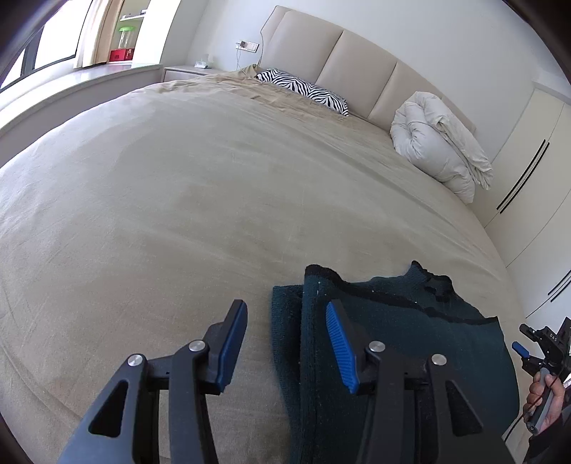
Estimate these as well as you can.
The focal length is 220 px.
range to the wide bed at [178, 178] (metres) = 0.214
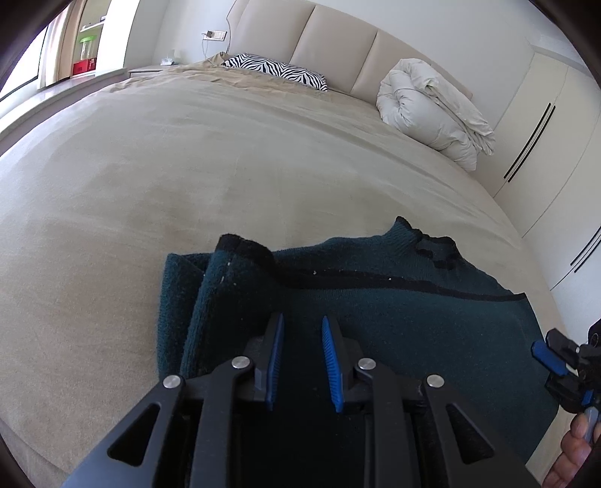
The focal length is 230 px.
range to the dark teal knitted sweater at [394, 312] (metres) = 0.148
